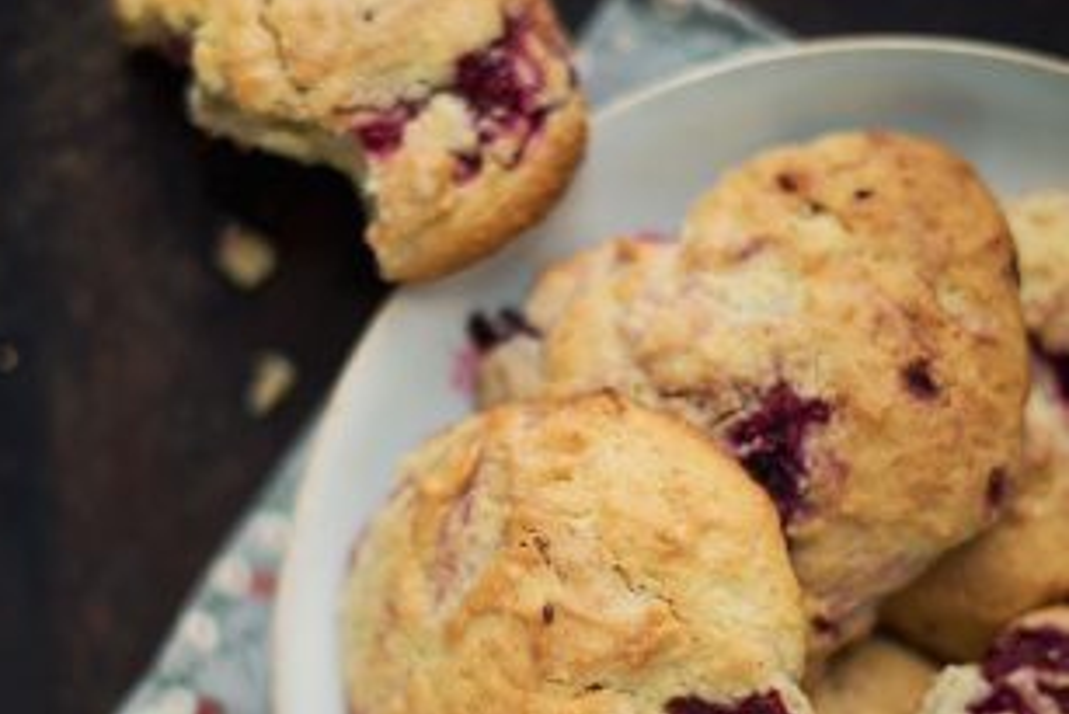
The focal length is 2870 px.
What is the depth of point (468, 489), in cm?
44.4
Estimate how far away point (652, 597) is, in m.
0.427
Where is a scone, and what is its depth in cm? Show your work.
Location: (816, 350)
Endpoints: (586, 252), (1018, 447)
Size in the image = √((1018 − 586)² + (447 − 252)²) = 474 px
Actual size ≈ 7.3 cm
Distance = focal length × actual size ÷ size in the image = 2870 × 7.3 ÷ 474 = 44.2 cm
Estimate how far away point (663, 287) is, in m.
0.448
